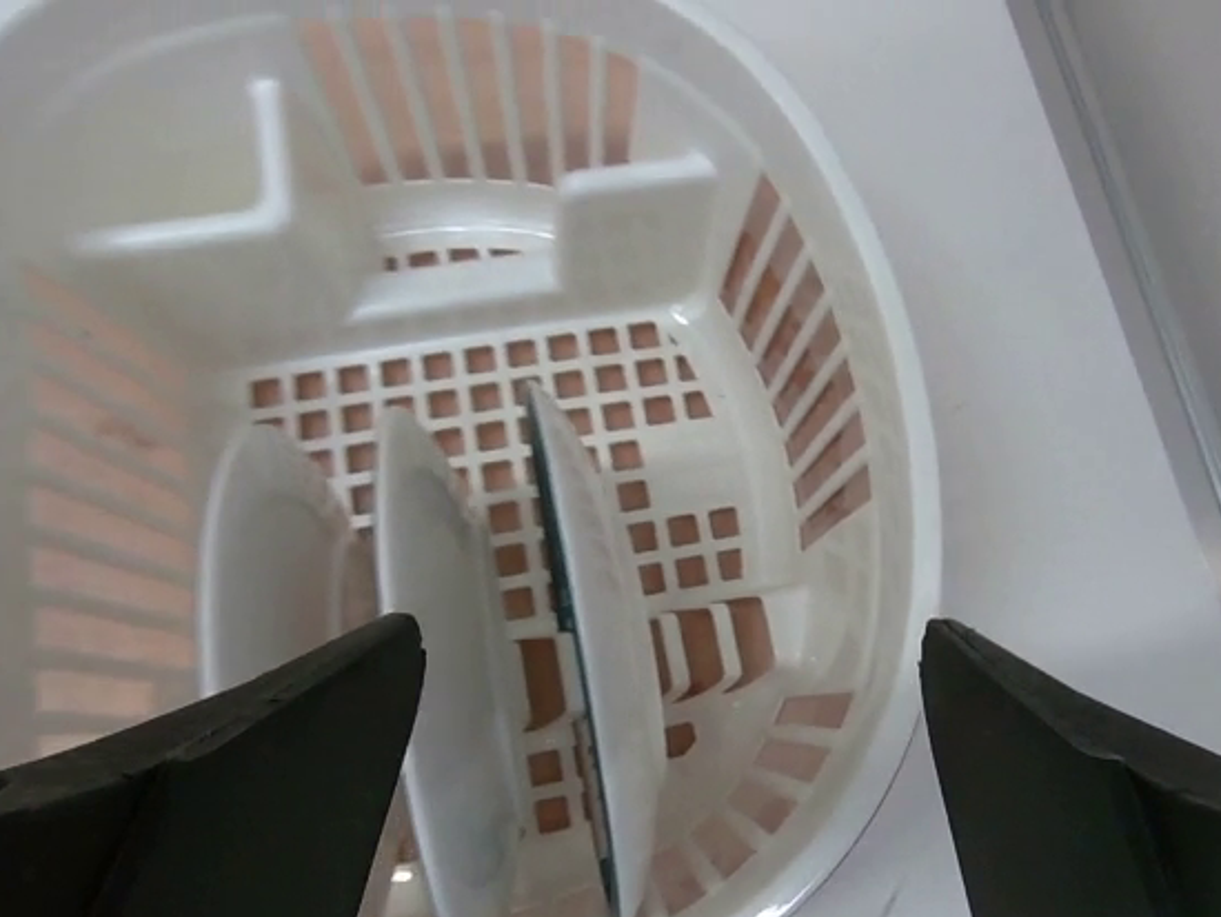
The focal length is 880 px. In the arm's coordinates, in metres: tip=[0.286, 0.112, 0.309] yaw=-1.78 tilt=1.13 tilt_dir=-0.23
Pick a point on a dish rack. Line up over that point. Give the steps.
Dish rack: at (298, 216)
Going straight down, the gripper lands at: (666, 714)
Gap right in the picture ≈ -0.161 m
Gap up in the picture ≈ 0.203 m
Picture right, in the arm's axes = (cos(yaw), sin(yaw)) = (cos(-1.78), sin(-1.78)) = (-0.208, -0.978)
Picture up, in the arm's axes = (-sin(yaw), cos(yaw)) = (0.978, -0.208)
Move = gap right * picture right + gap up * picture up = -0.161 * (-0.208, -0.978) + 0.203 * (0.978, -0.208) = (0.232, 0.115) m
Target = tip + move = (0.286, 0.112) + (0.232, 0.115) = (0.518, 0.227) m
Distance to move = sqrt(0.232^2 + 0.115^2) = 0.259 m
Lined up already (within 0.02 m)? 0.259 >= 0.02, so no
